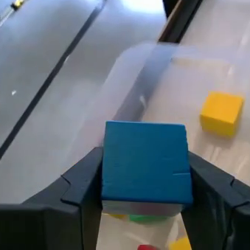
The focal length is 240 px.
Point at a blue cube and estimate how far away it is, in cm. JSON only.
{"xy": [146, 161], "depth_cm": 8.0}
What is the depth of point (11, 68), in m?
2.07
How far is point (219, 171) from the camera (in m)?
0.08
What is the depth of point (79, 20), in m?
2.01
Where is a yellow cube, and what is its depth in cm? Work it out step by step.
Position in the image: (222, 113)
Edge pixels: (202, 107), (238, 118)
Size in the image = sqrt((238 - 202)^2 + (118 - 107)^2) = 38 px
Actual size: about 3.0 cm
Depth = focal length * actual size / size in the image = 240 * 3.0 / 38 = 18.9 cm
